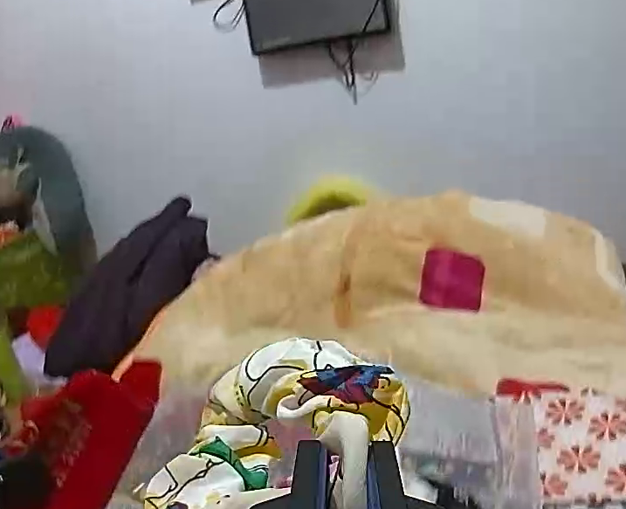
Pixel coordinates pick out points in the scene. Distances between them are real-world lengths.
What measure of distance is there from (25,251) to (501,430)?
62.89 inches

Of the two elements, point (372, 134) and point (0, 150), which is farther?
point (0, 150)

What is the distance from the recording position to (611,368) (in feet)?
1.790

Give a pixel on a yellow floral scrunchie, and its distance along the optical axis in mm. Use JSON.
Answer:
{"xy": [284, 412], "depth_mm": 123}

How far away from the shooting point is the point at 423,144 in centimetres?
145.9

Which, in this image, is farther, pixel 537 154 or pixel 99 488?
pixel 537 154

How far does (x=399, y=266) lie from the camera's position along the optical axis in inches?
28.33

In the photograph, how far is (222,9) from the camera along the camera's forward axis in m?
1.461

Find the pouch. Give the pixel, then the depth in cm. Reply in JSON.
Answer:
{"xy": [83, 457], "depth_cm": 18.5}

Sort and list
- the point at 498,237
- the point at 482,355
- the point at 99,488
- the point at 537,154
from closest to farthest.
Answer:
the point at 99,488, the point at 482,355, the point at 498,237, the point at 537,154

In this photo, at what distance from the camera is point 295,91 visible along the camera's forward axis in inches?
58.98

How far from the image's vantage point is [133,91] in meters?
1.617

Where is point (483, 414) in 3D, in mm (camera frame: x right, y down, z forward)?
(160, 148, 474)

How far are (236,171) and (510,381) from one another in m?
1.234

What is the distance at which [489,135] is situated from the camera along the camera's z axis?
1.397 metres

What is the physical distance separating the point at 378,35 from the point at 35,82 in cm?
120.3

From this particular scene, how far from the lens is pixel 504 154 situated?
140.4cm

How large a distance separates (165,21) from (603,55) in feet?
4.119

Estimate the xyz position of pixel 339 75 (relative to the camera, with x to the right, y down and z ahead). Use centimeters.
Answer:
(6.8, -50.2, 145.2)
